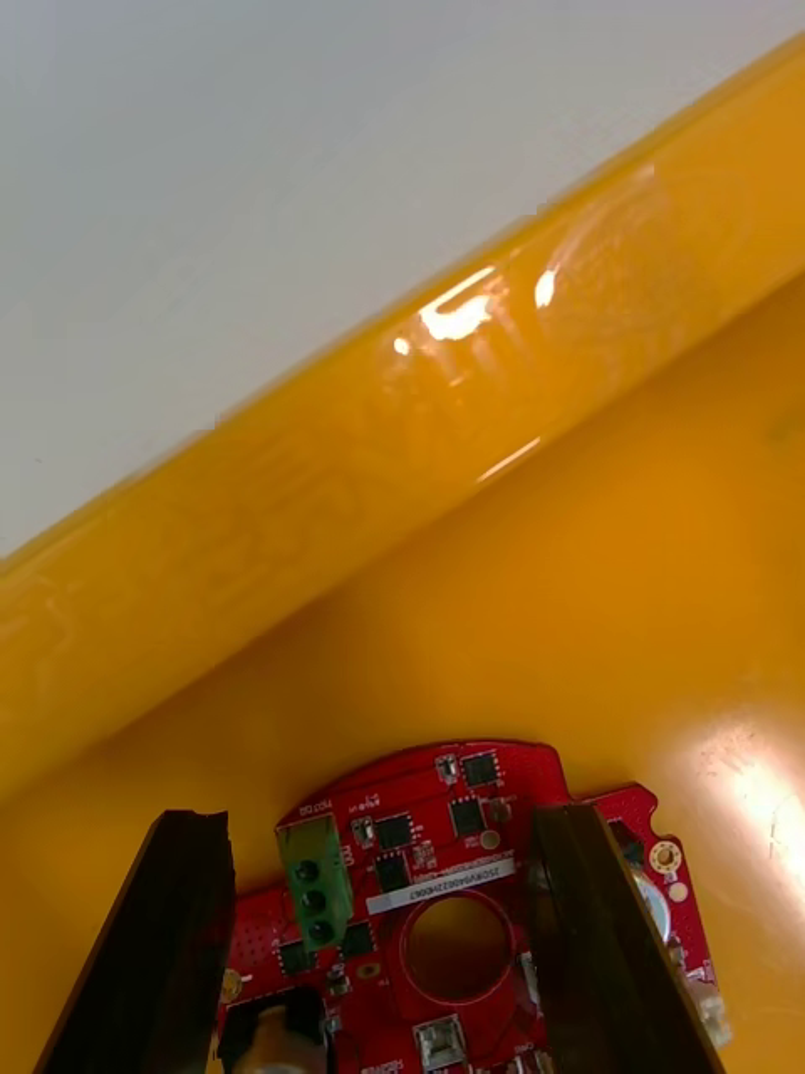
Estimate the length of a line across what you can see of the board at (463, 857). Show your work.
True size ≈ 5.8 cm
Endpoints: (461, 742), (469, 1063)
Apparent size = √((469 - 461)² + (1063 - 742)²) = 321 px
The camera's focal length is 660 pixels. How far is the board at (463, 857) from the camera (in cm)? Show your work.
Distance from the camera = focal length × true size / apparent size = 660 × 5.8 / 321 = 11.9 cm
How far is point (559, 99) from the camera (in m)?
0.114
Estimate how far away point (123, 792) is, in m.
0.118
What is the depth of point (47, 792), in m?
0.116
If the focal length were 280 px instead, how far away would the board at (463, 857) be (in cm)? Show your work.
Distance from the camera = focal length × true size / apparent size = 280 × 5.8 / 321 = 5.1 cm
